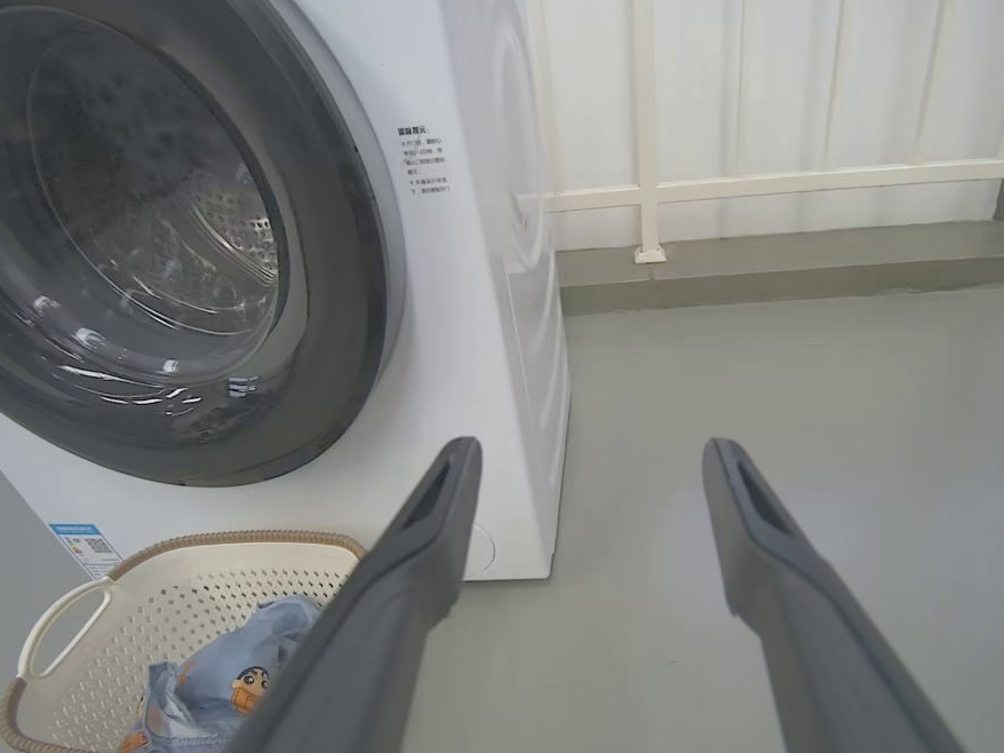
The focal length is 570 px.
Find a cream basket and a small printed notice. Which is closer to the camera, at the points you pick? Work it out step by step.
Cream basket: at (185, 591), depth ≈ 58.8 cm
Small printed notice: at (423, 161), depth ≈ 39.1 cm
Compare the depths: 39.1 < 58.8
Closer: small printed notice
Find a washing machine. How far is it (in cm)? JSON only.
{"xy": [194, 228], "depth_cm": 48.1}
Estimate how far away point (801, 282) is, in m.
1.19
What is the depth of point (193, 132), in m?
0.43
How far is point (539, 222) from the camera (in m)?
0.67
